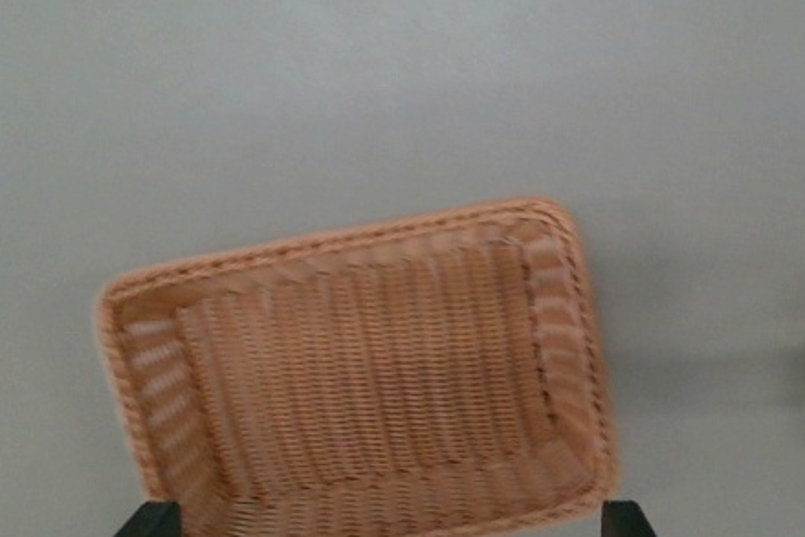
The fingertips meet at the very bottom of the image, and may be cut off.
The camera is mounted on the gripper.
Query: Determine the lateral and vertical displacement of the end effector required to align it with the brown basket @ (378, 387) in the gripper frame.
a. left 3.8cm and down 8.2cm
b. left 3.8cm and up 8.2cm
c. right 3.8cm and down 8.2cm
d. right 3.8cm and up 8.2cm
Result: a
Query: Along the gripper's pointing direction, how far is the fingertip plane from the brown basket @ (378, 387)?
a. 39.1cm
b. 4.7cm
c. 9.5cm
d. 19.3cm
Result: a
